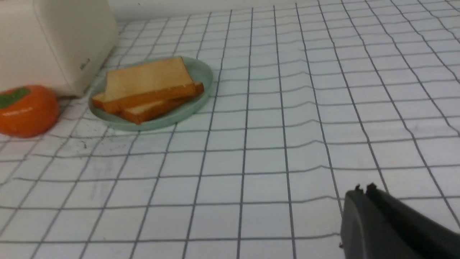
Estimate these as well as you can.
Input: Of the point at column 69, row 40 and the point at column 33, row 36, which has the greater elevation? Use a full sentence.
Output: Of the point at column 69, row 40 and the point at column 33, row 36, the point at column 33, row 36 is higher.
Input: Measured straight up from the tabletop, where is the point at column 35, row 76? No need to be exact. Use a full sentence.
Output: Measured up from the tabletop, the point at column 35, row 76 is at 57 mm.
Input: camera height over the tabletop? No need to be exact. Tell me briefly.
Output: The lens's height over the tabletop is 259 mm.
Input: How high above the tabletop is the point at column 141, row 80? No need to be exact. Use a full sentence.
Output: The point at column 141, row 80 is 40 mm above the tabletop.
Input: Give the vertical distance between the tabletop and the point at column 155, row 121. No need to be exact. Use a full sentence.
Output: The point at column 155, row 121 is 17 mm above the tabletop.
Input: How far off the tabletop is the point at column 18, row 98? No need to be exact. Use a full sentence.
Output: Relative to the tabletop, the height of the point at column 18, row 98 is 55 mm.
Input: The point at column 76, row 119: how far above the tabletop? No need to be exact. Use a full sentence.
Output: Relative to the tabletop, the height of the point at column 76, row 119 is 0 mm.
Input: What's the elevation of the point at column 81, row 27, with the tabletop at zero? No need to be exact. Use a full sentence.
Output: The point at column 81, row 27 is 88 mm above the tabletop.
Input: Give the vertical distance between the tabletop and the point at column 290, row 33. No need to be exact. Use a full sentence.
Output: Relative to the tabletop, the height of the point at column 290, row 33 is 0 mm.
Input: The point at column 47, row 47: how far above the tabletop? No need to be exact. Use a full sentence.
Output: Relative to the tabletop, the height of the point at column 47, row 47 is 95 mm.
